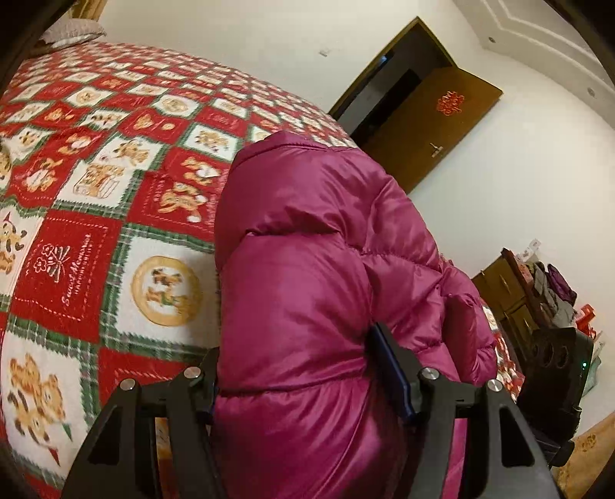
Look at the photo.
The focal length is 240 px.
**Question:** Give me the depth of the surface at x=201, y=119.
**Answer:** 30.7 cm

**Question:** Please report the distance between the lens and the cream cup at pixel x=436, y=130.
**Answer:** I don't see the cream cup anywhere in the frame.

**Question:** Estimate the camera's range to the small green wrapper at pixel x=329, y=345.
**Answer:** I can't find the small green wrapper in this picture.

**Question:** What distance separates the surface at x=119, y=226 from the camera?
**Answer:** 13.7 cm

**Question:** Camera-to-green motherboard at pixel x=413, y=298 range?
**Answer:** No green motherboard in view, so I can't say.

**Question:** is there a magenta puffer jacket here
Reply YES or NO.
**Answer:** YES

